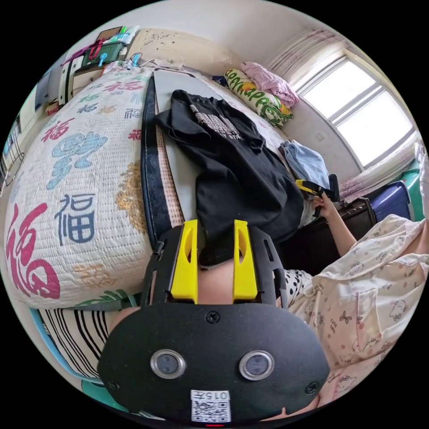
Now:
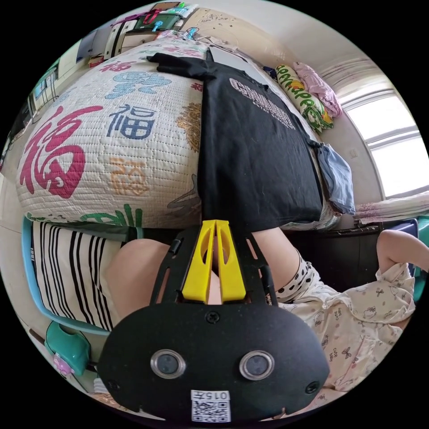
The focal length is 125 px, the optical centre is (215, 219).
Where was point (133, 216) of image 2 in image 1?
[117, 294]
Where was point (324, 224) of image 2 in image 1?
[309, 220]
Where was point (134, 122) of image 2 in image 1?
[77, 220]
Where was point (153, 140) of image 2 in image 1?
[99, 238]
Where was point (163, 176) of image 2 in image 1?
[124, 267]
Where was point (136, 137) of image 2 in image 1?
[83, 240]
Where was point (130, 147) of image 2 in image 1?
[83, 253]
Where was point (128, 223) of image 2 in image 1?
[114, 298]
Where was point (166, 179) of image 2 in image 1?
[127, 269]
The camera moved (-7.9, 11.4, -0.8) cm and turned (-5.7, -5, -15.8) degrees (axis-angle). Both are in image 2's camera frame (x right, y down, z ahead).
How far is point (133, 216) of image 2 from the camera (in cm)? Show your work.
Match in image 1: (117, 294)
Lens distortion: too large to triangulate
Depth ≈ 30.7 cm
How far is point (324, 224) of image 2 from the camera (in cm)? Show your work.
Match in image 1: (309, 220)
Lens distortion: too large to triangulate
Depth ≈ 87.9 cm
